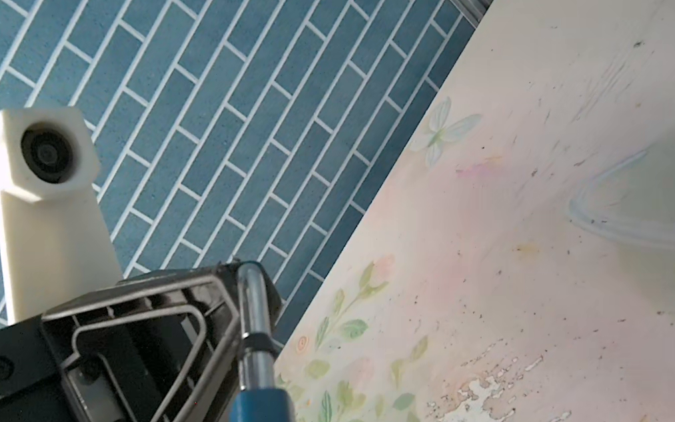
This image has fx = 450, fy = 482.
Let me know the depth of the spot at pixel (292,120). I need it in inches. 27.1 in
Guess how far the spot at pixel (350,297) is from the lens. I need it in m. 0.616 m
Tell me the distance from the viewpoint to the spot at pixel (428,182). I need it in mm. 620 mm
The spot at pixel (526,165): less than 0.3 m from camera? no
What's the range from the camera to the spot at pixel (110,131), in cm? 57.9 cm
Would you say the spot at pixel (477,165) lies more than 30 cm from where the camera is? yes
